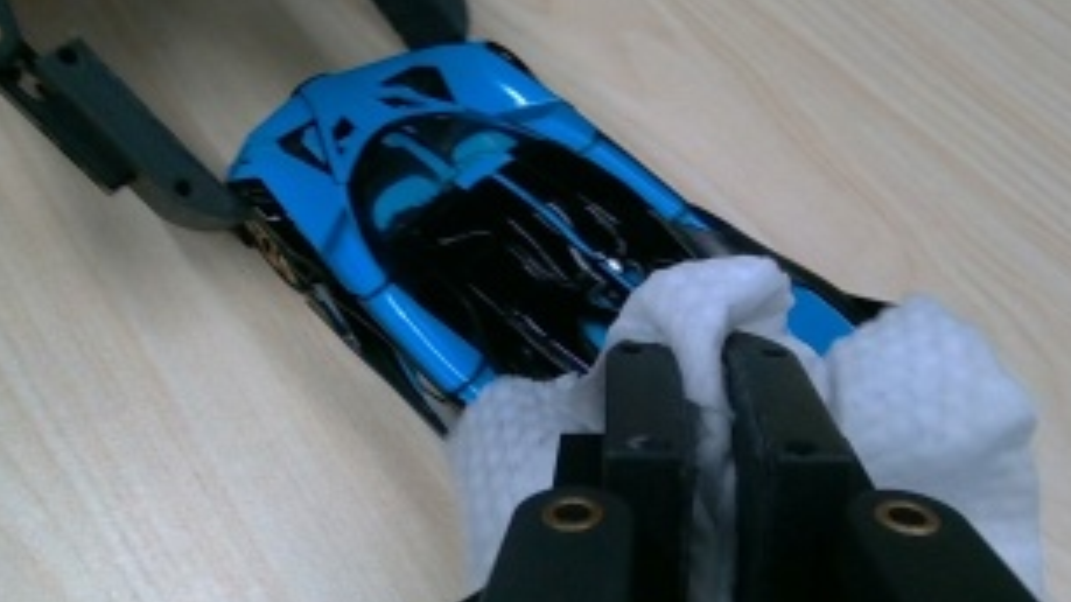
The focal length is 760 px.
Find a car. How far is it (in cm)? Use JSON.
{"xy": [463, 222], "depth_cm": 14.2}
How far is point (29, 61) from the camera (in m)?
0.128
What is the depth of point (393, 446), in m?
0.143
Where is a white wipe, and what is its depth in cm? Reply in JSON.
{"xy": [932, 411], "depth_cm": 8.9}
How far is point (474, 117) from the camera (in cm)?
15.7
